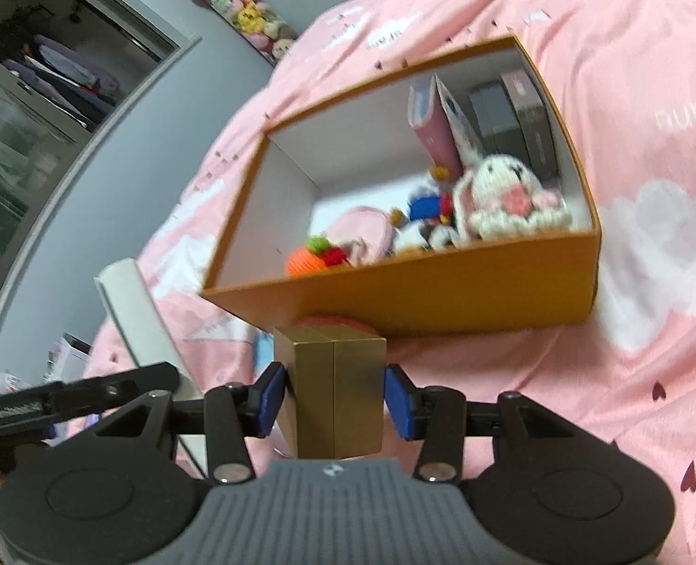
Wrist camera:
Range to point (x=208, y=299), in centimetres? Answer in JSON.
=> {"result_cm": 28.7}
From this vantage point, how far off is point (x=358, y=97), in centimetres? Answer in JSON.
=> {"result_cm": 31.5}
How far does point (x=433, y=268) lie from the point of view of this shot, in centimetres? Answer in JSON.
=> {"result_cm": 18.2}
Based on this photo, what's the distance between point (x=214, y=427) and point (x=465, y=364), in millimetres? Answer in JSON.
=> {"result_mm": 217}
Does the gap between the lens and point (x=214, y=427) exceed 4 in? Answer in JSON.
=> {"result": false}
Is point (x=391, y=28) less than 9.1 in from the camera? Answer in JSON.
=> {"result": false}
